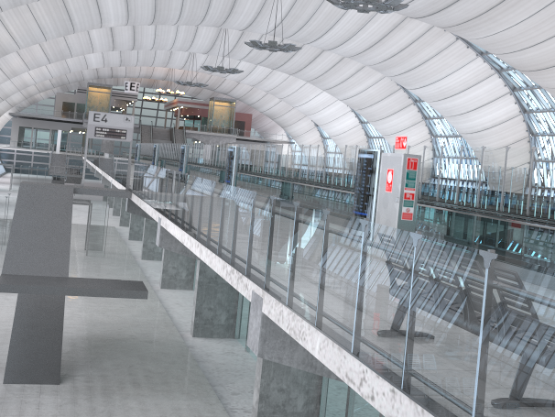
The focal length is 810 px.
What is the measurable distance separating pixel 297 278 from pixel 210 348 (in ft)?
67.6

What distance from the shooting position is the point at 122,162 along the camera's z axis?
3264 centimetres

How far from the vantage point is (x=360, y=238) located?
6.43m

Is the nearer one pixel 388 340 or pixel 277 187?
pixel 388 340

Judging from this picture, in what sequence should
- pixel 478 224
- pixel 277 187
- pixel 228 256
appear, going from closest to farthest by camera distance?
pixel 228 256 → pixel 478 224 → pixel 277 187

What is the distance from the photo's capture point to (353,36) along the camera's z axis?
206 feet

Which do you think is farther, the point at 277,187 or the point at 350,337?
the point at 277,187

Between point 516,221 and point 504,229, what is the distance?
446mm

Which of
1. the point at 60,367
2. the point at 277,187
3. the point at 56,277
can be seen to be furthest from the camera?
the point at 277,187

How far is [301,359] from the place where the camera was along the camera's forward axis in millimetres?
9472

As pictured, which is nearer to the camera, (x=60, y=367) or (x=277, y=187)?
(x=60, y=367)

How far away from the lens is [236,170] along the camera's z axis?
29.1m

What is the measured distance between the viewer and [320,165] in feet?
91.9

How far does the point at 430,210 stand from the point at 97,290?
887 centimetres

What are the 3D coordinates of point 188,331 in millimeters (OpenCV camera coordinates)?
(-3292, 4517, 30460)

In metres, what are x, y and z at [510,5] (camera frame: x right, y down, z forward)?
(13.18, -11.48, 45.01)

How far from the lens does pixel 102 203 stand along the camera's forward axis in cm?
5002

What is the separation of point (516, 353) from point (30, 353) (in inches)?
821

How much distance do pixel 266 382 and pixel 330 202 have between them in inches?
200

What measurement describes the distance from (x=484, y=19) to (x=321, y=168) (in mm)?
24103

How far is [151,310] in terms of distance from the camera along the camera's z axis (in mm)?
33305

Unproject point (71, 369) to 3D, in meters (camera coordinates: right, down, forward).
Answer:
(-5.84, 4.56, 23.58)

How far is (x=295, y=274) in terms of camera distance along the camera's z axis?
318 inches
